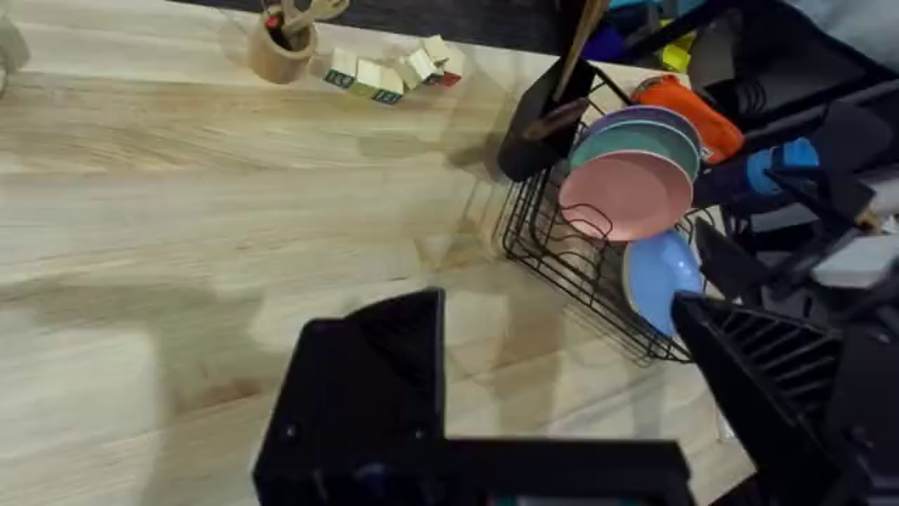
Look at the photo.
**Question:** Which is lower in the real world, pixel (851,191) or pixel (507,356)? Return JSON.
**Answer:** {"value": "pixel (507,356)"}

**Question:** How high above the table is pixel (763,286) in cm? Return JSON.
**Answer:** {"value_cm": 25.5}

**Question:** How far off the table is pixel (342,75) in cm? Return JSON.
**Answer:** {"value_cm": 2.4}

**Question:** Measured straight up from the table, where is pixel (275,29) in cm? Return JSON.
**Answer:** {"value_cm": 5.0}

